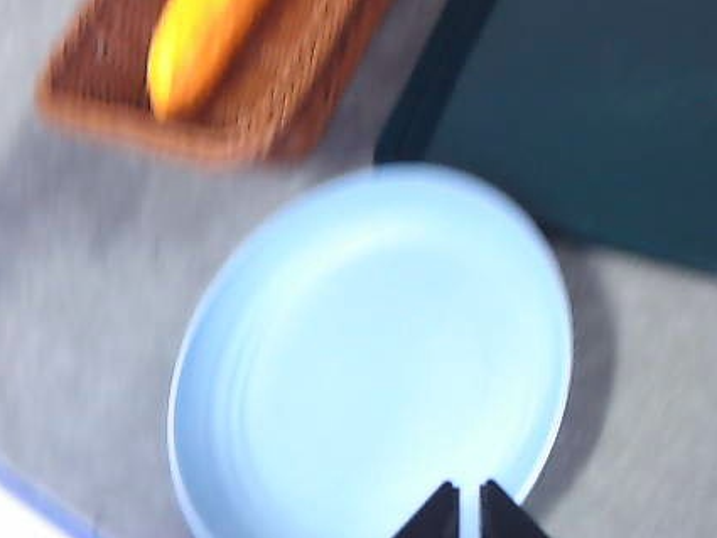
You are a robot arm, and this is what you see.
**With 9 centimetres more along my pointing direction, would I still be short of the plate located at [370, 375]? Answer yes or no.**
yes

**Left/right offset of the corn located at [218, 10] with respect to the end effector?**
left by 5.6 inches

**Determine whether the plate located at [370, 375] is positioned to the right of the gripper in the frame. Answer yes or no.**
no

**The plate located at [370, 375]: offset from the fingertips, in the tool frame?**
left by 1.8 inches, then down by 3.2 inches, then forward by 8.5 inches

